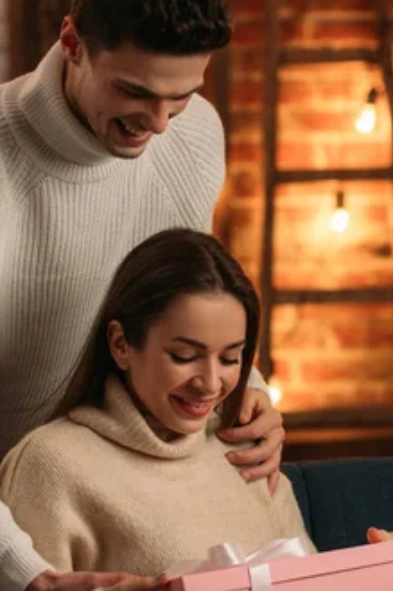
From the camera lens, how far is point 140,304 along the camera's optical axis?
1910 millimetres

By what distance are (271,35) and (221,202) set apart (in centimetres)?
50

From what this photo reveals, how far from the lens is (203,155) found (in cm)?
212

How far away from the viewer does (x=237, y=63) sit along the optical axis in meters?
4.88

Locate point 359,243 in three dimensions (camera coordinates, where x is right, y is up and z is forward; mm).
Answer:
(477, 152, 4860)

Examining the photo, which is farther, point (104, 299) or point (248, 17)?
point (248, 17)

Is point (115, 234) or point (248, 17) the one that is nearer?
point (115, 234)

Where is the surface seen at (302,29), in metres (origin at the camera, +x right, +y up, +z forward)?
(0.31, 0.78, 4.92)

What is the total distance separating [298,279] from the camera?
484 cm

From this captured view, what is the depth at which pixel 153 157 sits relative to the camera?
2079 millimetres

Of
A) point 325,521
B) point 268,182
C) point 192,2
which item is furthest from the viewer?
point 268,182

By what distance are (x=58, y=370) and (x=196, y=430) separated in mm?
225

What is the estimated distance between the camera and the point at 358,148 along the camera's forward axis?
4.88m

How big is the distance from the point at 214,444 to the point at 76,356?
21cm

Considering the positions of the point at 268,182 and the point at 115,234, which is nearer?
the point at 115,234

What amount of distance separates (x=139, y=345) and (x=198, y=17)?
0.40m

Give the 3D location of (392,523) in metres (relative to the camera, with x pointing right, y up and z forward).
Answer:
(0.26, -0.30, 2.21)

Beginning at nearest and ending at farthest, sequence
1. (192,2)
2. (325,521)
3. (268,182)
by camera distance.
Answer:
(192,2) < (325,521) < (268,182)

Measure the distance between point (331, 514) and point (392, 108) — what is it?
2689 millimetres

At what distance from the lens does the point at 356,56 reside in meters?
4.79

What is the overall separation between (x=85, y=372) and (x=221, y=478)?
8.0 inches

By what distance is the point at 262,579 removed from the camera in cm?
165

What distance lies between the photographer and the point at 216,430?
2020mm
